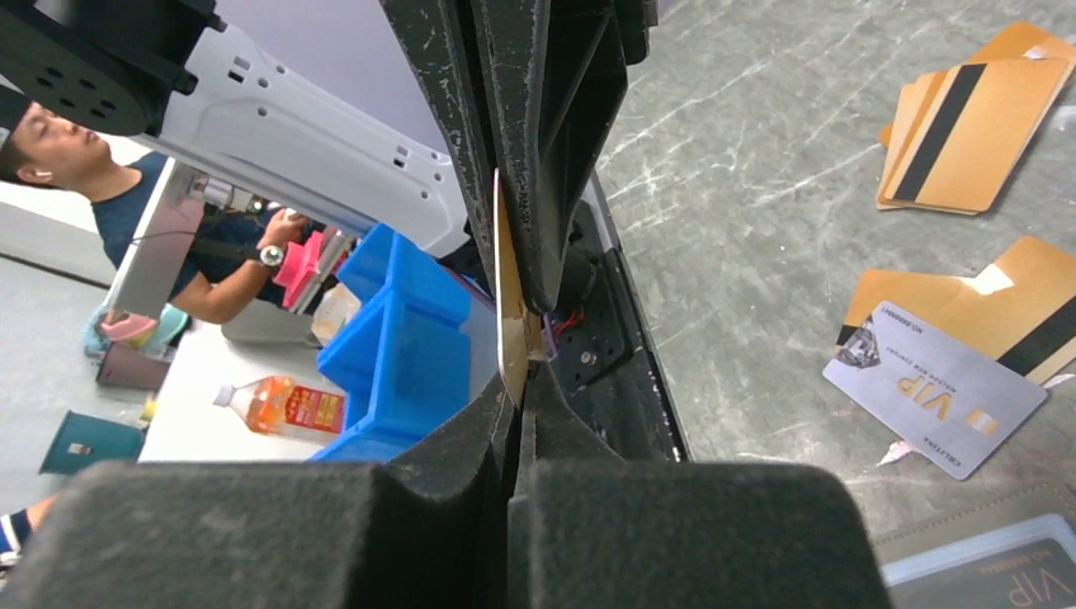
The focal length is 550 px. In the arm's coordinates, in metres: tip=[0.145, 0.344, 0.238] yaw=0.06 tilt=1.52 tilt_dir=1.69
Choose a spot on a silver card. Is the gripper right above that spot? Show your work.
Silver card: pixel (933, 387)
Where the gripper would land: (885, 515)
Error right in the picture ~ 0.042 m
Error up in the picture ~ 0.053 m
Picture right, in the arm's axes = (cos(yaw), sin(yaw)) = (cos(0.06), sin(0.06)) = (0.998, 0.060)
Picture up, in the arm's axes = (-sin(yaw), cos(yaw)) = (-0.060, 0.998)
Move = error right * picture right + error up * picture up = 0.042 * (0.998, 0.060) + 0.053 * (-0.060, 0.998) = (0.039, 0.055) m
Target = tip + move = (0.145, 0.344) + (0.039, 0.055) = (0.184, 0.399) m
Distance to move = sqrt(0.039**2 + 0.055**2) = 0.067 m
Lined up (within 0.02 m)? 0.067 >= 0.02, so no
